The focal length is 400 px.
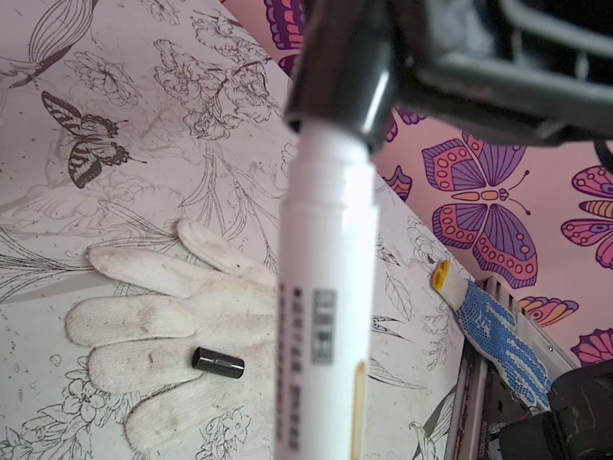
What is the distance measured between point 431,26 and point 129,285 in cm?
27.1

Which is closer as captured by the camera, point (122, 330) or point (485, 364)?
point (122, 330)

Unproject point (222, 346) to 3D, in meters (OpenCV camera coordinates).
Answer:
(-0.062, 0.081, 0.289)

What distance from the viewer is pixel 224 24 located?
589 millimetres

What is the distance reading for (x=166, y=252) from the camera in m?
0.312

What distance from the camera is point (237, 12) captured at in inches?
26.58

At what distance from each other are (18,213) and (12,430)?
12.9 cm

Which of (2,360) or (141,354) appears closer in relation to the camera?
(2,360)

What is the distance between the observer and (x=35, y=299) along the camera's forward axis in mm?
238

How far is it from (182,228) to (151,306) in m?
0.073

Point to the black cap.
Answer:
(340, 77)

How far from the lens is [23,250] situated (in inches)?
9.86

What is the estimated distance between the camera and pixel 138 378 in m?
0.241

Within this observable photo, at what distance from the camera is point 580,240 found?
581mm

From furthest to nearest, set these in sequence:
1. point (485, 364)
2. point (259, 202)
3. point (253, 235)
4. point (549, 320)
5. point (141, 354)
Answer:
point (549, 320) > point (485, 364) > point (259, 202) > point (253, 235) > point (141, 354)

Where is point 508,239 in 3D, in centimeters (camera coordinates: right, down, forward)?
(31.6, 1.5, 62.5)

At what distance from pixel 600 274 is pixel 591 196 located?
0.117 m

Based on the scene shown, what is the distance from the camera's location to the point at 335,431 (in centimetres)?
4.9

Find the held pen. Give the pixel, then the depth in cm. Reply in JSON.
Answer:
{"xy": [326, 286], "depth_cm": 4.8}
